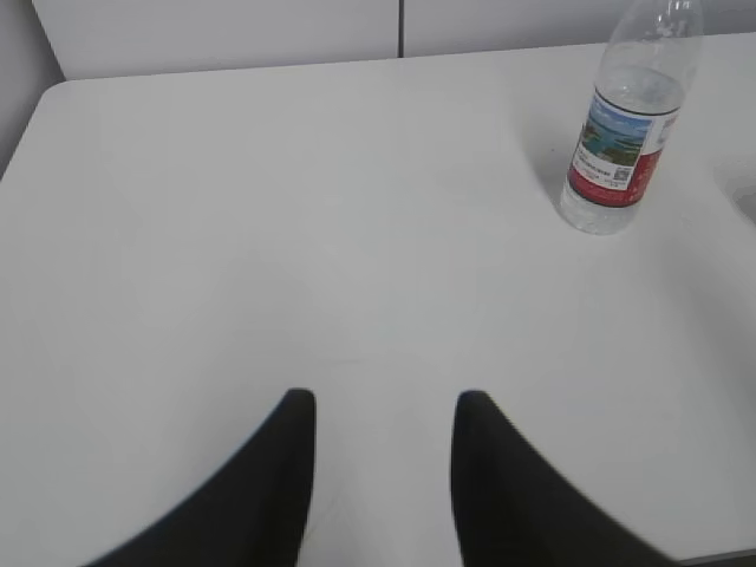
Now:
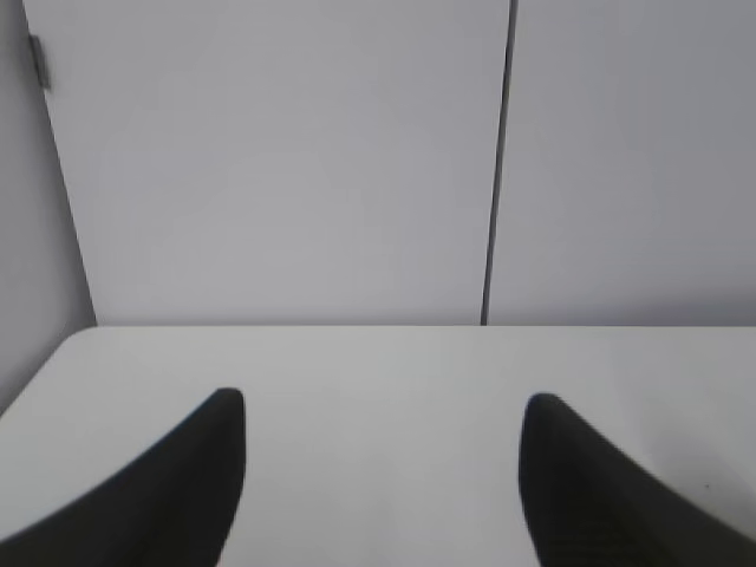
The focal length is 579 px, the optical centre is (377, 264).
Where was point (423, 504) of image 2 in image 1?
[349, 179]
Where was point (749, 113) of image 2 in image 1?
out of view
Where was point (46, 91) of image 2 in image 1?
out of view
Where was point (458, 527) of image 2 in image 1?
[373, 189]
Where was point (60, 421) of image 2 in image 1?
[62, 148]
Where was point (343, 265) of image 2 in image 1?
[273, 6]
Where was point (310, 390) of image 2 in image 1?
[258, 114]
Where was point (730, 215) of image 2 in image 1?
out of view
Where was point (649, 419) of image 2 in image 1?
[521, 113]
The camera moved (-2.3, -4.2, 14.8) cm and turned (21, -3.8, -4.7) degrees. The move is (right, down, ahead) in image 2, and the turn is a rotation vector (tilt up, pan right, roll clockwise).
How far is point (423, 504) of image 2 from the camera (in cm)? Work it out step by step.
In image 1: (349, 179)
Lens distortion: small
With the camera's turn undone = (349, 179) rotated by (-21, 3.8, 4.7) degrees = (386, 393)
Parallax in y = 393 - 504 = -111 px
Pixels from centre = 393 - 264 = 129 px
Depth = (focal length × move down - pixels from centre × move ahead) / parallax = (579 × (-4.2) - 129 × 14.8) / (-111) = (-2431.8 - 1909.2) / (-111) = -4341 / (-111) = 39.1 cm
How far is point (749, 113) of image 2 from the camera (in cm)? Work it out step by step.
In image 1: out of view, so can't triangulate
Depth by eye ≈ 52.7 cm
